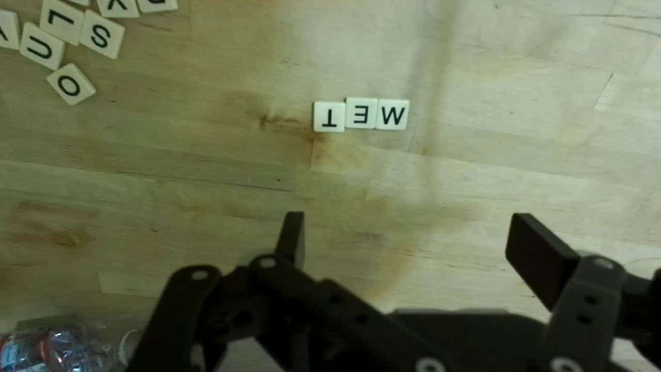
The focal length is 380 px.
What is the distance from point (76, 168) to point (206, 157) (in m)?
0.086

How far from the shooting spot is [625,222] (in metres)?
0.276

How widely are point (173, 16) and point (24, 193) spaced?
16.6 centimetres

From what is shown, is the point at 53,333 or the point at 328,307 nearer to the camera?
the point at 328,307

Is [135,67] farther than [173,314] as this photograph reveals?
Yes

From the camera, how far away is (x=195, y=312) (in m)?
0.092

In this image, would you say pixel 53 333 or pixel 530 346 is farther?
pixel 53 333

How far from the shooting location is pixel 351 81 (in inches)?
8.58

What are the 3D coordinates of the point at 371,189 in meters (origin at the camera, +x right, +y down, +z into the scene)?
(0.026, 0.002, 0.259)

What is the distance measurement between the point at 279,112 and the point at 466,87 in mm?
111

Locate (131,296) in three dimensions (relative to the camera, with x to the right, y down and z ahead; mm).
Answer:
(-166, 90, 312)

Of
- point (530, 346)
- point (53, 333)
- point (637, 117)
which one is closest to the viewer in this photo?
point (530, 346)

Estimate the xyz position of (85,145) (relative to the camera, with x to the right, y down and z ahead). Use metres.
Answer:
(-0.155, -0.026, 0.237)

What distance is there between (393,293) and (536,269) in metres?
0.188

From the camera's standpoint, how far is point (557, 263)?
0.126 meters

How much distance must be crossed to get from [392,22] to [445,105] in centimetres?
5.8

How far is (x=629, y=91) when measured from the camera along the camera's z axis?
22.2 centimetres

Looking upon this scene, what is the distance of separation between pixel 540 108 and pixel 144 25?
22.9 cm

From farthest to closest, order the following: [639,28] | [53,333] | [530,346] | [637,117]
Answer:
[53,333], [637,117], [639,28], [530,346]

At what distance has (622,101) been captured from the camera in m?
0.226

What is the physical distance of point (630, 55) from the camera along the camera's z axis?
0.693 feet

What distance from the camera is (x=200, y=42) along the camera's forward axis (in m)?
0.205

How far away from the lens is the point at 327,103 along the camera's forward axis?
22.3 cm
